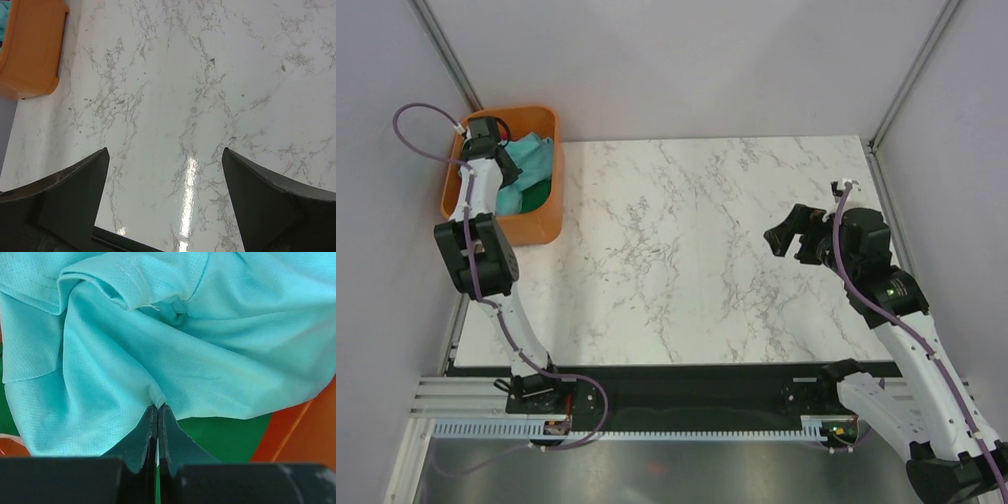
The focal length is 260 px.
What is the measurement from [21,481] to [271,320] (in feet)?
0.532

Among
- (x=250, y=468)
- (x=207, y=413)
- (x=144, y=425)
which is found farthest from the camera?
(x=207, y=413)

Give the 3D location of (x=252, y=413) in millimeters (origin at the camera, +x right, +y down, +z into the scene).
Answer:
(57, 25, 180)

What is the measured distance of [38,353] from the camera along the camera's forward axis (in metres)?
0.151

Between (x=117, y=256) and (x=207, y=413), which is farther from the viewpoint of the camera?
(x=207, y=413)

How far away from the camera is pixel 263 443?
0.219m

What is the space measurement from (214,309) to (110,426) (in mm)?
90

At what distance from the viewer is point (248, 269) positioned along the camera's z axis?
141mm

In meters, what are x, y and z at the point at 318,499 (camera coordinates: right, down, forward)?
(0.018, 0.014, 0.031)

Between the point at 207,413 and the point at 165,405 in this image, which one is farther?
the point at 207,413

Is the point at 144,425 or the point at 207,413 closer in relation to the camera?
the point at 144,425

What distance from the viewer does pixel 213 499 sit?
31mm

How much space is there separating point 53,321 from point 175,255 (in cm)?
8.2

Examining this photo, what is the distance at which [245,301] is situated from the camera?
0.473ft

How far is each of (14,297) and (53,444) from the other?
86 millimetres

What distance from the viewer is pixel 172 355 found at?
0.164 metres

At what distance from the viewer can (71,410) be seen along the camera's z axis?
157 millimetres

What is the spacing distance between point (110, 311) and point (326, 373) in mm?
161

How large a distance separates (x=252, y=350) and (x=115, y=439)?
0.333ft

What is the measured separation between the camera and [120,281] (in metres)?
0.119

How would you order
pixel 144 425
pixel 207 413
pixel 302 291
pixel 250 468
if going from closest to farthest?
pixel 250 468
pixel 144 425
pixel 302 291
pixel 207 413

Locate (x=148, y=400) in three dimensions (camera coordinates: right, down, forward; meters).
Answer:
(-0.011, 0.013, 0.151)

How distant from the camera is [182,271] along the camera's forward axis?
0.424 ft
